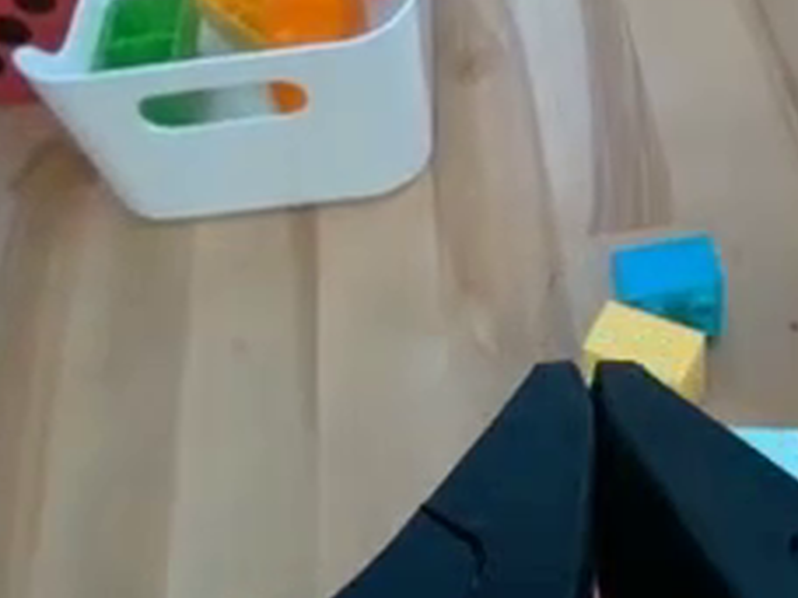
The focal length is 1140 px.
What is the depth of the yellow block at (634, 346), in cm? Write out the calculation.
Physical size ≈ 3.5 cm
Edges: (586, 336), (702, 362)
Size in pixels = sqrt((702 - 586)^2 + (362 - 336)^2) = 119 px
Depth = focal length * physical size / size in pixels = 1140 * 3.5 / 119 = 33.5 cm
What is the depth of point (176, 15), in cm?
45.1
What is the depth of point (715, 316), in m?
0.35
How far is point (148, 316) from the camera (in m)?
0.40
